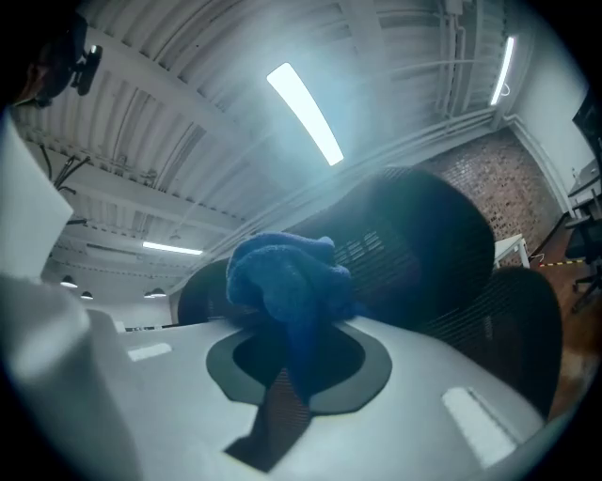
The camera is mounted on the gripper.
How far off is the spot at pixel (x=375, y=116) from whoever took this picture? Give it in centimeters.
143 cm
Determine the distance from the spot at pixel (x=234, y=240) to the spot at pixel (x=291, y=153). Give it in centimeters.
220 cm
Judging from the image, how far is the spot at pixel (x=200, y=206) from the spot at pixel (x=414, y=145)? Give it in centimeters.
364 cm
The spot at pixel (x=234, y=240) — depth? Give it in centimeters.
302 cm
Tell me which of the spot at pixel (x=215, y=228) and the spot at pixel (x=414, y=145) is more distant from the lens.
the spot at pixel (x=215, y=228)
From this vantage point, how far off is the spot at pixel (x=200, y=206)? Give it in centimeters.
224 cm
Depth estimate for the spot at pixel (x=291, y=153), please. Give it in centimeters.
187 cm
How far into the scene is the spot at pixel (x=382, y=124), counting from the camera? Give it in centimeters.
145 cm
